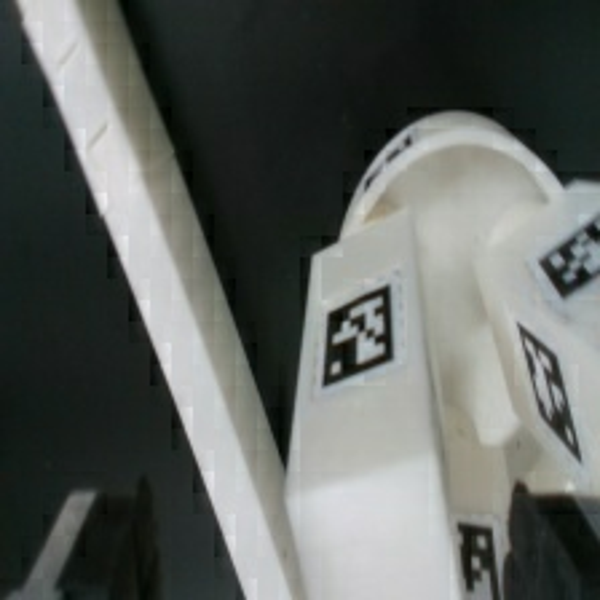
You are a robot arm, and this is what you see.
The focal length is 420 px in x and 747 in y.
Estimate, in the real 3D scene, the distance from pixel (574, 121) to pixel (333, 46). Give it in m. Digits only. 0.095
How far is pixel (416, 301) located from pixel (320, 346)? Give it in m. Digits only. 0.028
Which object has the greater depth, pixel (341, 277) or pixel (333, 46)? pixel (333, 46)
What distance is pixel (17, 558) from the camera at? Give it in m. Digits only. 0.253
How far from the camera would you say pixel (574, 121) is? Give it in m. Digits only. 0.164
Pixel (314, 52) vs pixel (320, 346): is the first one nearer the camera? no
